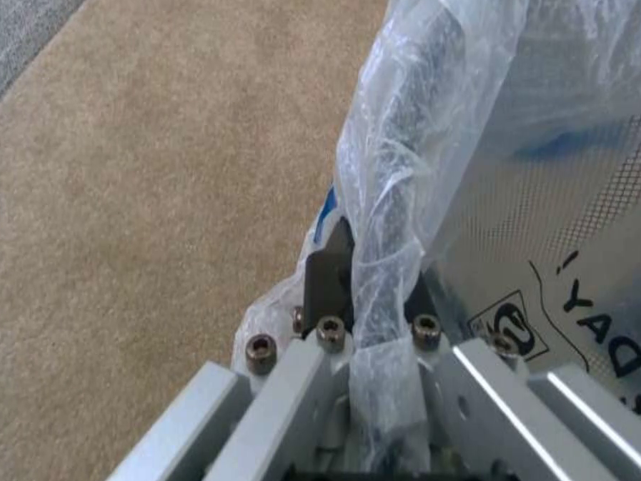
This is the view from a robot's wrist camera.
Prompt: How distant is the point at (101, 78) from the point at (334, 266)? In millimeters, please. Reply in plain English.
Response: It comes to 460 mm.

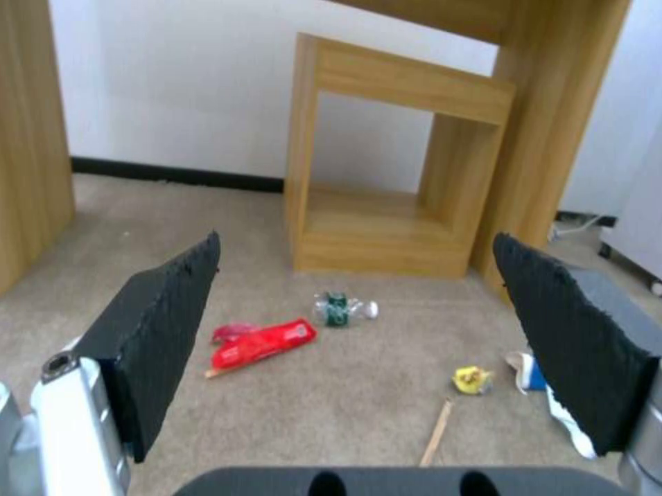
Prompt: How distant is the point at (529, 106) from the point at (600, 185)? In millimeters, please. Reply in plain English.
Response: It comes to 1149 mm.

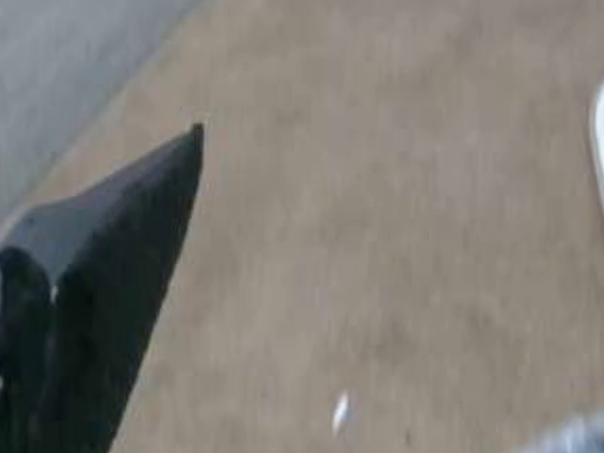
Prompt: How distant is the point at (303, 284) from the point at (484, 450)? In millimeters, please. Reply in plain English.
Response: It comes to 244 mm.

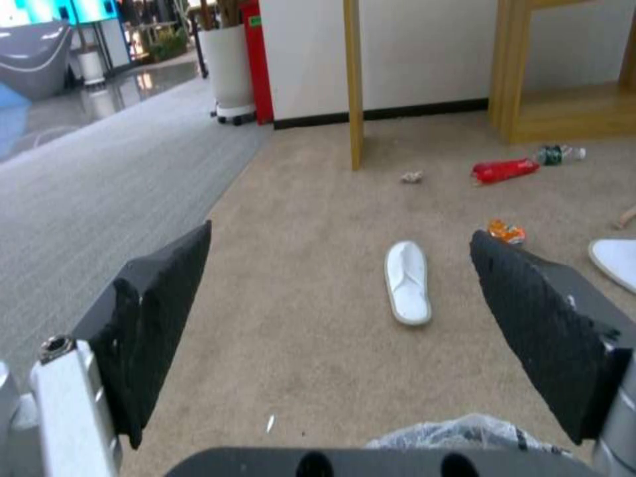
Prompt: How distant is the point at (570, 46) from the point at (22, 275)? In millimeters, please. Reply in plain English.
Response: It comes to 2439 mm.

